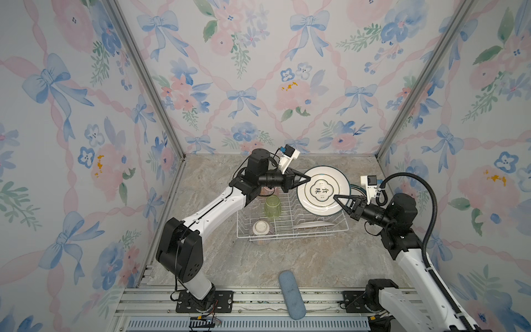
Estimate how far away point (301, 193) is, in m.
0.72
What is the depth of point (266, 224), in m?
0.87
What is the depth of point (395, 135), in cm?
111.2
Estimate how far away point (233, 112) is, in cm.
105.0
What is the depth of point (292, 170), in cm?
68.7
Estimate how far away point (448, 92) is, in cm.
79.0
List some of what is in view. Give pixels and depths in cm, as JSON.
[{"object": "white plate in rack", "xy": [310, 223], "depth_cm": 84.0}, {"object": "blue oval sponge", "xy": [289, 287], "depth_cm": 76.3}]
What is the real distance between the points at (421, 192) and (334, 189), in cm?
51.9
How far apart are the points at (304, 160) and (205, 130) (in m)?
0.58
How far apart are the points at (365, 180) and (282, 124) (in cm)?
59.3
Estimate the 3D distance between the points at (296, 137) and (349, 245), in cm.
62.5
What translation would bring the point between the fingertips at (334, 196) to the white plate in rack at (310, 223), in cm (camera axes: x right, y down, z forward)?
-5.5, 12.4, 12.9
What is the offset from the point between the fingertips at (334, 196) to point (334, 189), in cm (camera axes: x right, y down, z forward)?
-0.3, -2.5, -0.9
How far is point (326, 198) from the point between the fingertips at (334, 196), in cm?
2.7
